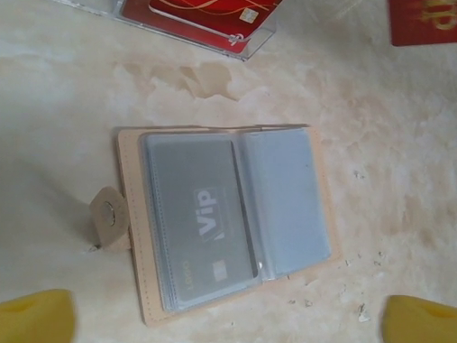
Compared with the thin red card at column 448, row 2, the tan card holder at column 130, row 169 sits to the left in the photo.
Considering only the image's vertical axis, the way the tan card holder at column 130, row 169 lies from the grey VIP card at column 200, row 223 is up.
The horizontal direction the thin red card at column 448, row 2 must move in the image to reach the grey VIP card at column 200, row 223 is left.
